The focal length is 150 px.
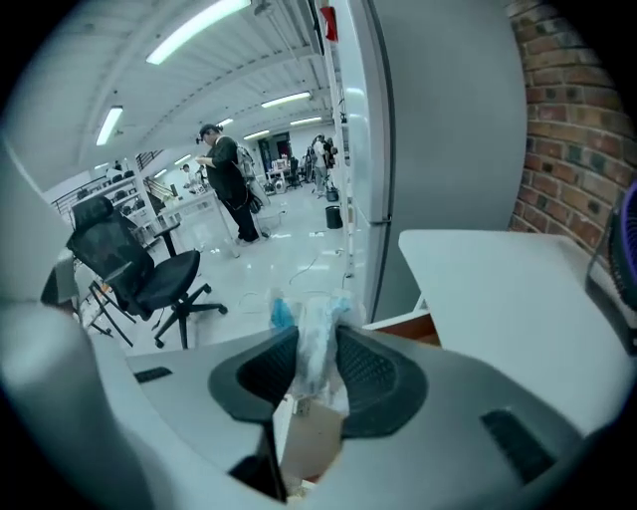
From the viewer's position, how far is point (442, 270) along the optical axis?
12.9 centimetres

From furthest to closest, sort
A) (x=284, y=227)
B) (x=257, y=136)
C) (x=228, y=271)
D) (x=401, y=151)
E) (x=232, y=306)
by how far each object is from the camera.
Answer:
(x=257, y=136), (x=284, y=227), (x=228, y=271), (x=232, y=306), (x=401, y=151)

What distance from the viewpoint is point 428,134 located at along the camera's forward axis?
231mm

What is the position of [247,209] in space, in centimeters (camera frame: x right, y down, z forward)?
(-86.1, -53.9, 170.5)

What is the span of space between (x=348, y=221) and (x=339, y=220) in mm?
953

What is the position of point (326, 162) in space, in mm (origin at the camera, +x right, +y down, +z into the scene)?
(209, -2138, 3232)

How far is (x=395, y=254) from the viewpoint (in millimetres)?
410

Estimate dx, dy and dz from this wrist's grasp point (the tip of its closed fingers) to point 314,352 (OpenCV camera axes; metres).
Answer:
(0.004, 0.017, -0.009)

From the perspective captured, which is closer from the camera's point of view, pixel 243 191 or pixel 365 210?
pixel 365 210

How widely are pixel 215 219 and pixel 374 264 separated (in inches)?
65.11

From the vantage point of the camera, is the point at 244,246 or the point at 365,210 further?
the point at 244,246

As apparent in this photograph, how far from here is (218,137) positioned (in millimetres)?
1134

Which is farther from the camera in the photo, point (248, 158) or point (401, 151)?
point (248, 158)

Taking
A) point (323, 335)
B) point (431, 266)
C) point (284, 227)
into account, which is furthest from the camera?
point (284, 227)

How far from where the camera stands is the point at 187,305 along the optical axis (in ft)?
2.91

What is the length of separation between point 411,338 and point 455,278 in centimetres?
22.7

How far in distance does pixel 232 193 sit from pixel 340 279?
1441 mm

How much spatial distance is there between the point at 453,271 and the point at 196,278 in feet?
6.55

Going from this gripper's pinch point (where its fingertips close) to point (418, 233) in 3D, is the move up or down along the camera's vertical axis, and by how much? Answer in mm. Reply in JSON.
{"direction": "up", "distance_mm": 81}

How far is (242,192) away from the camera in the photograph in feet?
5.04

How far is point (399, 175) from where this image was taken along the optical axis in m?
0.29

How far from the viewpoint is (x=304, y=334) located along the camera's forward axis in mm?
102

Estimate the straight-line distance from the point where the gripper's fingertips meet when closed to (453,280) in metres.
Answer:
0.14

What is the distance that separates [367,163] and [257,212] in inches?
119.02

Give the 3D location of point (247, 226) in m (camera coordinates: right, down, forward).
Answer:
(-0.889, -0.344, 1.785)

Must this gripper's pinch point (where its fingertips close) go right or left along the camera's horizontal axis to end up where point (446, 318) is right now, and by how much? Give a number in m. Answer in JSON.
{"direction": "right", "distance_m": 0.106}

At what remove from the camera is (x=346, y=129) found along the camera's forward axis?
62.7cm
